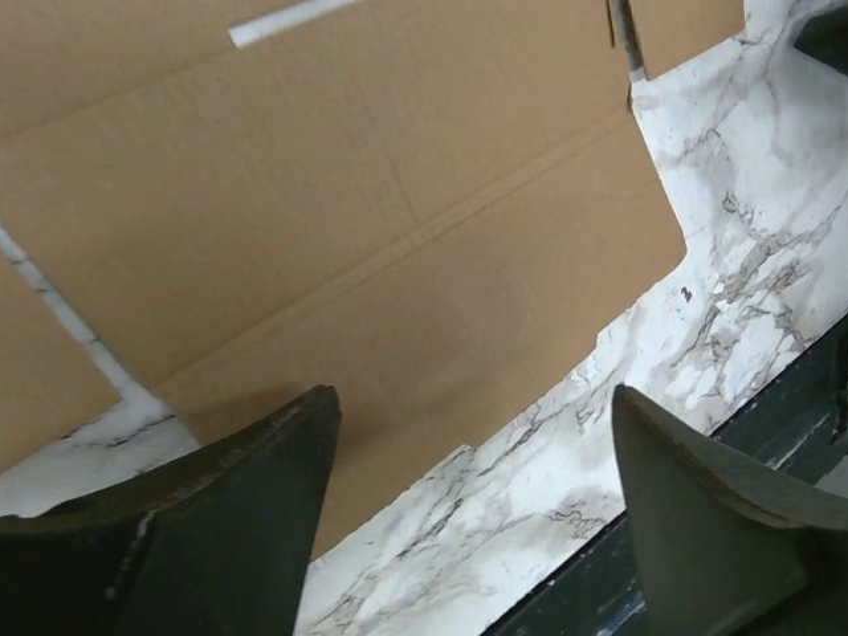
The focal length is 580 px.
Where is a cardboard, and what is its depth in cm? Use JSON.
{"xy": [357, 211], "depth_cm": 16.0}
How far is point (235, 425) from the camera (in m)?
0.16
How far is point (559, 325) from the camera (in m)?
0.22
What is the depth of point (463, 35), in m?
0.17
